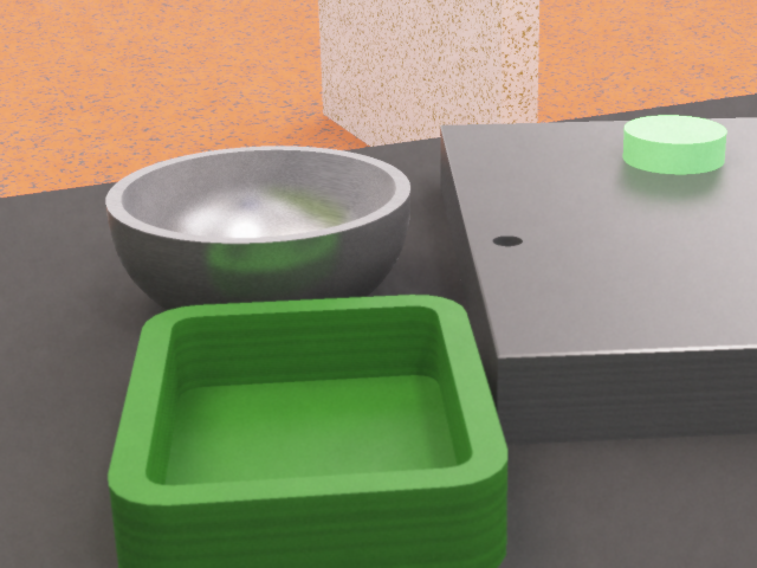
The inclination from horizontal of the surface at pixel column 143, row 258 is 84°.
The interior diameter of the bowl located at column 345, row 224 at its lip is 3 inches.
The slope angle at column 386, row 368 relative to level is 90°.
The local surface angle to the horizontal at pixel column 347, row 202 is 73°.
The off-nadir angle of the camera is 68°.
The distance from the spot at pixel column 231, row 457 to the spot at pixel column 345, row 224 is 3 inches.
